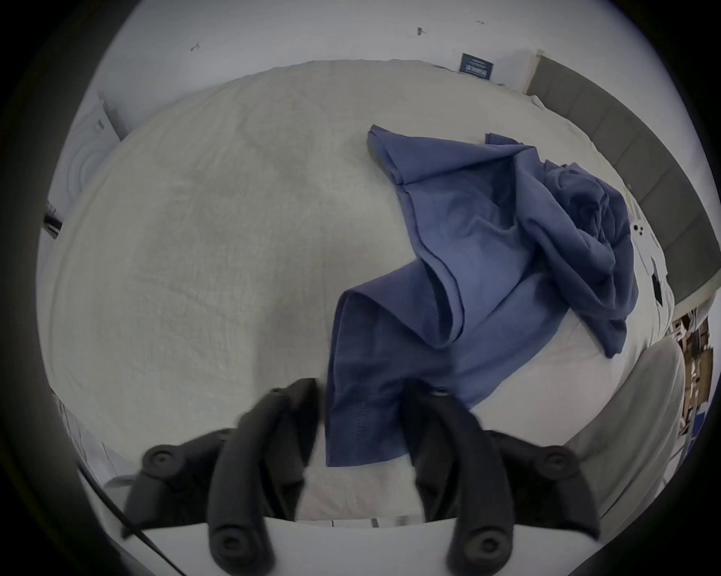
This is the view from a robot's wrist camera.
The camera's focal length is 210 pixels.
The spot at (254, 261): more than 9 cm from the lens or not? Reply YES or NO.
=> YES
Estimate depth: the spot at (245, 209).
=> 15.4 cm
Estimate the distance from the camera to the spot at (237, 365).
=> 11.2 cm
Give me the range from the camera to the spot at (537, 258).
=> 13.8 cm
